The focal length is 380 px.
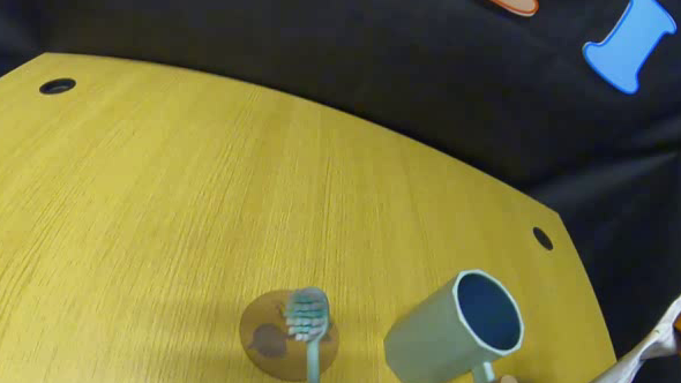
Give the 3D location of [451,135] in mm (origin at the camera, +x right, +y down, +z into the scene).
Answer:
(195, -121, 637)

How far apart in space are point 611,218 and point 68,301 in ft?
3.25

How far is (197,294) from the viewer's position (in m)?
0.27

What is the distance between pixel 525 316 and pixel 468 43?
0.46m

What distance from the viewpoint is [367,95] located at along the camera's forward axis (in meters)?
0.59

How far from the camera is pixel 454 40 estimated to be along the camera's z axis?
1.674ft

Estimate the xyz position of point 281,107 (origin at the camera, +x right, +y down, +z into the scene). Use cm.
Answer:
(-8.7, -14.9, 55.0)

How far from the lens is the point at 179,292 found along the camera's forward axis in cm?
26.0

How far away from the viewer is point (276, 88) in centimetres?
58.3

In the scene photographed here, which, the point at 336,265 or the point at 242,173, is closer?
the point at 336,265

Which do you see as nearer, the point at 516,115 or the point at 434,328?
the point at 434,328

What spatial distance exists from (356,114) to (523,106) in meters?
0.29

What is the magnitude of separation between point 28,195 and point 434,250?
45.3 centimetres

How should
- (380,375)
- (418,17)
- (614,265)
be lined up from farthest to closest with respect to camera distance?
(614,265) → (418,17) → (380,375)

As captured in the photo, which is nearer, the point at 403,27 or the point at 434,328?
the point at 434,328

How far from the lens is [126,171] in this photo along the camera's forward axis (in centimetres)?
33.7

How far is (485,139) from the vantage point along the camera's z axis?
637mm

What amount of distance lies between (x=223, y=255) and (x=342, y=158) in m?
0.25

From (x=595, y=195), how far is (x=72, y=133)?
94.0 centimetres

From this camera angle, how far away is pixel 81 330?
20.1cm

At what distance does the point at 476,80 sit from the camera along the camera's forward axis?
1.823 ft

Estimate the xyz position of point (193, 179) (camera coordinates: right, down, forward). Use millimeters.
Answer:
(-150, -20, 363)

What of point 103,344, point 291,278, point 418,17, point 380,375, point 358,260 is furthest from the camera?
point 418,17
